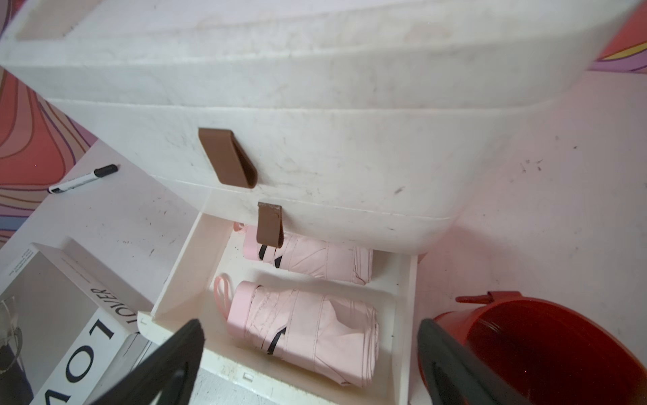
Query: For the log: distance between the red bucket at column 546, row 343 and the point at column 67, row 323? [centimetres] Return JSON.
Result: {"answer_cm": 49.6}
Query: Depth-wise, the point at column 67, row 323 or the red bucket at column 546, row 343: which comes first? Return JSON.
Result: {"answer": "red bucket at column 546, row 343"}
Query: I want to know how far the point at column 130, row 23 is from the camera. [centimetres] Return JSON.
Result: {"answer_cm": 14.0}
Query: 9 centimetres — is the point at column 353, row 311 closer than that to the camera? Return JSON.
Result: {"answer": false}
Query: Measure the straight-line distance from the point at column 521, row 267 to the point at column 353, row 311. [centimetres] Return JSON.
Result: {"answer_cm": 19.1}
